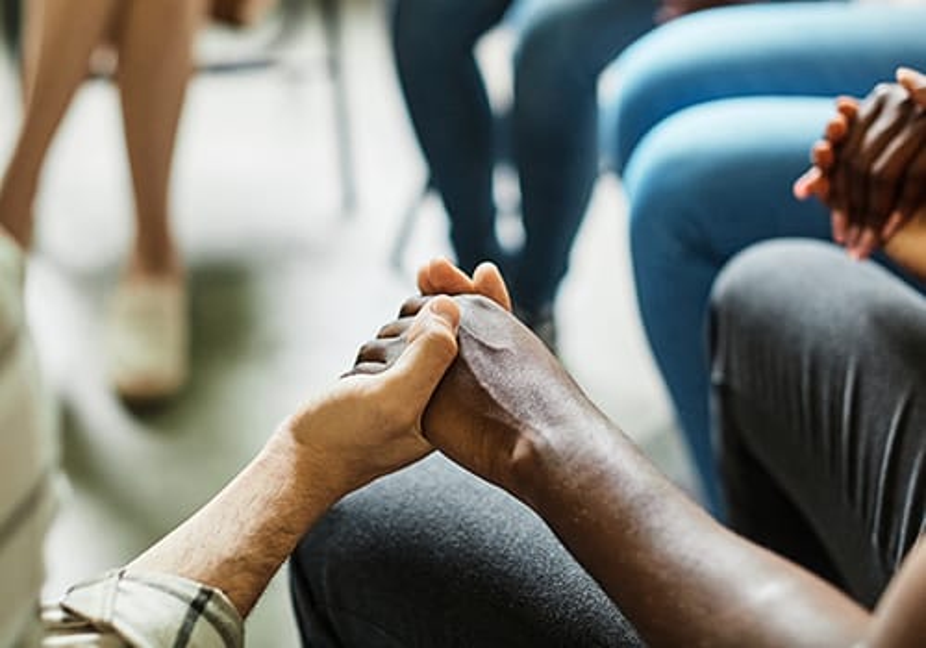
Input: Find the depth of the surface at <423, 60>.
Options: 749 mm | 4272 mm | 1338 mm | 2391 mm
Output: 2391 mm
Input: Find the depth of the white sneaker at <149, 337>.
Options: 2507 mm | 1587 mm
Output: 2507 mm
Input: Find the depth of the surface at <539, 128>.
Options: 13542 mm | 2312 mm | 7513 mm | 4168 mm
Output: 2312 mm
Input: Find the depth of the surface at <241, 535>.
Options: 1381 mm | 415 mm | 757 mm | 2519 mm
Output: 1381 mm
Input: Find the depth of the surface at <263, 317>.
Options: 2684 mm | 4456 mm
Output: 2684 mm
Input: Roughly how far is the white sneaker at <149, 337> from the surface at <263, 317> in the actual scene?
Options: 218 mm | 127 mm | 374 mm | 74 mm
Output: 218 mm
